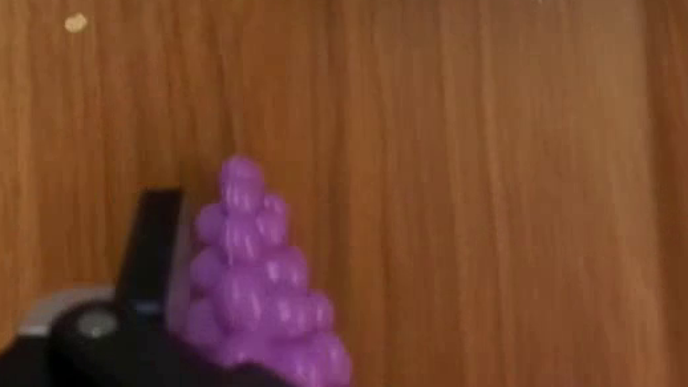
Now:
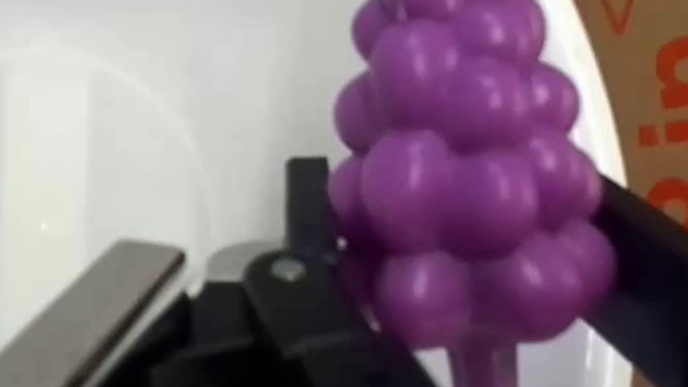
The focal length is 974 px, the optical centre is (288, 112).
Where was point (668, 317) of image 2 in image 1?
on the gripper
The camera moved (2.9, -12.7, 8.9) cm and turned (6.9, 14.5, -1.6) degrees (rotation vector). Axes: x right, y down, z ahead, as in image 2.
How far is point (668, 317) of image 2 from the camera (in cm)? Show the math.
Same point in image 1: it moves with the camera, so can't triangulate
Depth: about 14.3 cm
